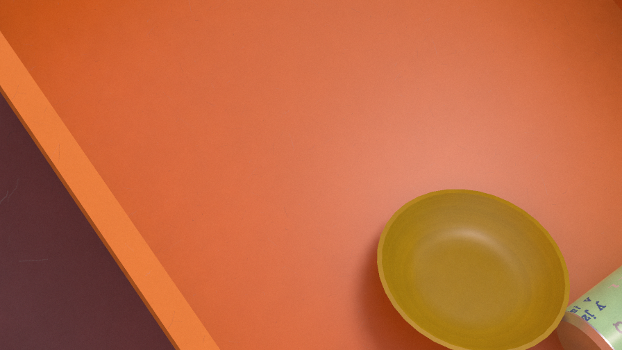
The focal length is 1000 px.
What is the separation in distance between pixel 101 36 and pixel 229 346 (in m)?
0.226

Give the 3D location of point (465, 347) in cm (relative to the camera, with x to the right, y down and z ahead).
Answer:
(9.1, 10.1, 58.8)

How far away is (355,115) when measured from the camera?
0.673 m

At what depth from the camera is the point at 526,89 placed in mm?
686

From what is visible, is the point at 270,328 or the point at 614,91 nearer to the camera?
the point at 270,328

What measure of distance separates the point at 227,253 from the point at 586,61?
282 millimetres

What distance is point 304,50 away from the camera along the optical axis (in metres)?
0.683

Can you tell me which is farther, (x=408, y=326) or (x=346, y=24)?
(x=346, y=24)

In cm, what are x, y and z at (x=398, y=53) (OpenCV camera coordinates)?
(6.0, -8.4, 68.7)

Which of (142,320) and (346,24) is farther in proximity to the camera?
(346,24)

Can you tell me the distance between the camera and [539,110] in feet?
2.240

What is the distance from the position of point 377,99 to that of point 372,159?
0.042 meters

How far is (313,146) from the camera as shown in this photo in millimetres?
665

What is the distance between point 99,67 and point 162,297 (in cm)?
29.4

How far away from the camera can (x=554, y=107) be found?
68.4cm

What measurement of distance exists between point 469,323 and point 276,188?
151mm

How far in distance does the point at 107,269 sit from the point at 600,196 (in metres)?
0.327

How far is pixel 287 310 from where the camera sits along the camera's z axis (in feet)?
2.080

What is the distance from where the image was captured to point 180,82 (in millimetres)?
670

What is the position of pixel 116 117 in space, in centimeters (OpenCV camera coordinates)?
(-12.8, -3.8, 66.1)

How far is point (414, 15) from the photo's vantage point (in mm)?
695
